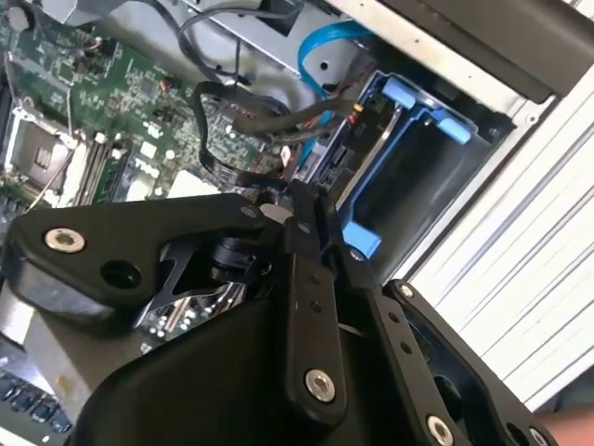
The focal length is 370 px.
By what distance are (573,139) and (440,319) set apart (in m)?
0.297

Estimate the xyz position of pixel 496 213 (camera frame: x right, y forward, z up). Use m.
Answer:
(0.189, 0.345, 0.008)

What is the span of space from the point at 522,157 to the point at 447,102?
0.195 metres

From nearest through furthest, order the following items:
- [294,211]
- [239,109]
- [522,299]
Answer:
1. [294,211]
2. [239,109]
3. [522,299]

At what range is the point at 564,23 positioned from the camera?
0.150 m

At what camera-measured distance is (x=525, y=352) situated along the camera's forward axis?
1.272ft

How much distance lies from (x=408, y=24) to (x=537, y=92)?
0.063 metres

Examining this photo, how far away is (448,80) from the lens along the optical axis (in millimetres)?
161

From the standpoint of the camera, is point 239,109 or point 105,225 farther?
point 239,109

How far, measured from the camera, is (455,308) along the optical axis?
385 mm

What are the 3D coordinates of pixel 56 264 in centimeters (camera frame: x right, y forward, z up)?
(-4.3, 6.5, -0.8)

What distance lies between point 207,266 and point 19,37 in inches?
14.40

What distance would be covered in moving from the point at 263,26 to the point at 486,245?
0.932 feet

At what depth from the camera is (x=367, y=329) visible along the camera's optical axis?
0.092m

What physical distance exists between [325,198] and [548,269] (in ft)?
1.017

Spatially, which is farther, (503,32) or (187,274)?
(503,32)

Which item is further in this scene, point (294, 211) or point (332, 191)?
point (332, 191)

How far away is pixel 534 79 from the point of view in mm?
155

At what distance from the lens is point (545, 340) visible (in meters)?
0.379

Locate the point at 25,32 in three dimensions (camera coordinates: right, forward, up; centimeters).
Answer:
(-24.4, 32.8, 17.0)

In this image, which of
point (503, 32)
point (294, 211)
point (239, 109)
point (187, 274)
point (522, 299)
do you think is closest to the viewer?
point (187, 274)

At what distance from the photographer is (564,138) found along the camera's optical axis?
1.022 feet

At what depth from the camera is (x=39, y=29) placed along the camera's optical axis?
0.325 m
